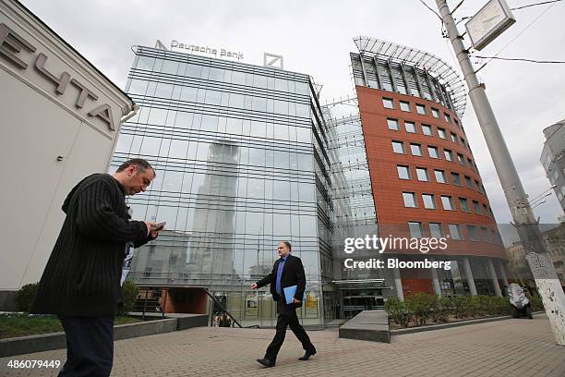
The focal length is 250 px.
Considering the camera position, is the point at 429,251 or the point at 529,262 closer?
the point at 529,262

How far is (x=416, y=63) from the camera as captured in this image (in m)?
37.5

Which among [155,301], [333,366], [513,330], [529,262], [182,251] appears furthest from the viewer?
[182,251]

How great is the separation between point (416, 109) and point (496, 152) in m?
32.4

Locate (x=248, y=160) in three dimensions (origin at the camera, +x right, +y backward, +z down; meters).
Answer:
(-3.26, -24.61, -2.73)

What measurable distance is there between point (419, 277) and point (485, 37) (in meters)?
24.0

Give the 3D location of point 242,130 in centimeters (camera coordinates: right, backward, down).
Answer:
(-402, -2548, -578)

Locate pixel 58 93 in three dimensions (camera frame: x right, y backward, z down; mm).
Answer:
(-7325, -8320, -3096)

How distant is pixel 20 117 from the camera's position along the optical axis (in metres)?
7.21

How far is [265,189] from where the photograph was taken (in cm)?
2389

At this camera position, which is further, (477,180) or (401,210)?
(477,180)

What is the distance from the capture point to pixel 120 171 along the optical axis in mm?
2195

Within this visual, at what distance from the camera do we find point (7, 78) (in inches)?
276

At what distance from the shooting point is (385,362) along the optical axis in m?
4.25

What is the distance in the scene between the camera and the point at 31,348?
4.42m

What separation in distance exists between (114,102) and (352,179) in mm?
26790

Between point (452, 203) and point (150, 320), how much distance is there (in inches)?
1249

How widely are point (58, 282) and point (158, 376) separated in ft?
9.34

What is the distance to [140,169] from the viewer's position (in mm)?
2229

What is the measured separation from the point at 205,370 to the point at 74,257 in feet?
10.4

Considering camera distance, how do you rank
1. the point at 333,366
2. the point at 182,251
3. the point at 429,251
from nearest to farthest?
1. the point at 333,366
2. the point at 182,251
3. the point at 429,251

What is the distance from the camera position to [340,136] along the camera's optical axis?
3541cm

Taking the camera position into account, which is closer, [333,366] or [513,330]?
[333,366]
